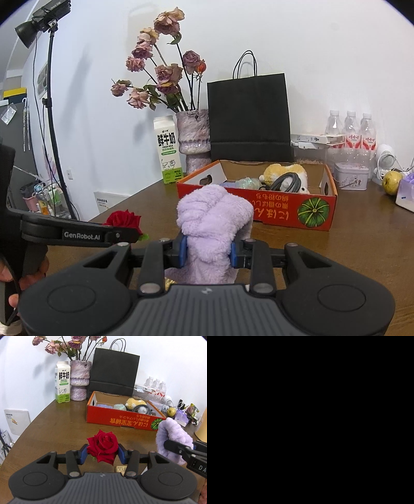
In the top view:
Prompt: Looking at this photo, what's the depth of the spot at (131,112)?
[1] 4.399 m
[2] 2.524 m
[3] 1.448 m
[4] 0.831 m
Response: [4]

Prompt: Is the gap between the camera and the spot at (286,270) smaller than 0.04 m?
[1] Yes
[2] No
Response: [2]

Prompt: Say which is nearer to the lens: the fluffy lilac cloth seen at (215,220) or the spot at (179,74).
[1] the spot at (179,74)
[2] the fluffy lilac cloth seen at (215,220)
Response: [2]

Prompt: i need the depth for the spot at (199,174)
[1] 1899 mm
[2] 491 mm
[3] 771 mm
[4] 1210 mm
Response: [2]

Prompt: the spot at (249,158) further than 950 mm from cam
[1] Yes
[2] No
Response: [2]

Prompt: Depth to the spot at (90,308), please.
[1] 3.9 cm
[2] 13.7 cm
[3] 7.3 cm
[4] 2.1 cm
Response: [1]

